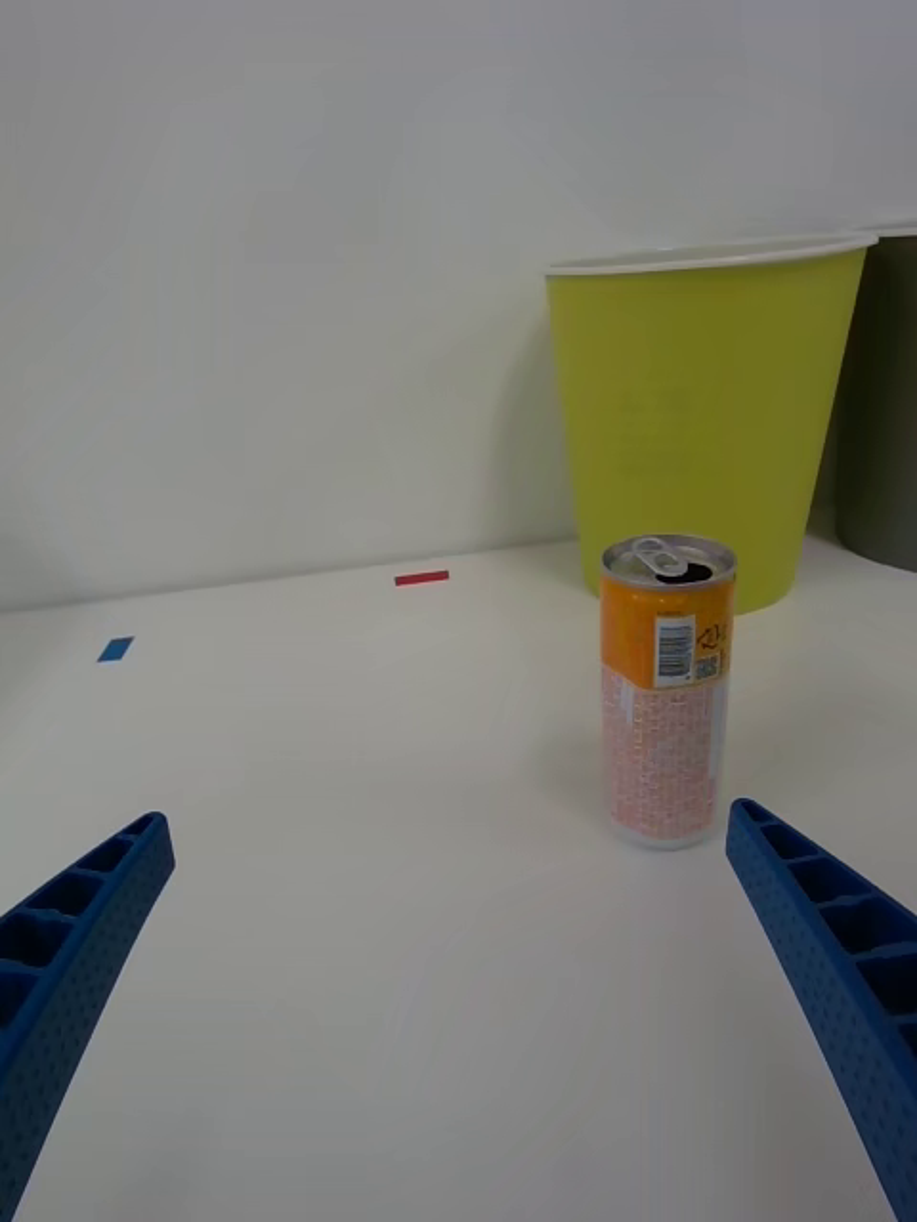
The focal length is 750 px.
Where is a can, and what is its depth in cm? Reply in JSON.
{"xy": [665, 690], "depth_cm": 29.5}
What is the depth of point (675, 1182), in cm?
21.2
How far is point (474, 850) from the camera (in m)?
0.349
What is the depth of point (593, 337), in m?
0.456
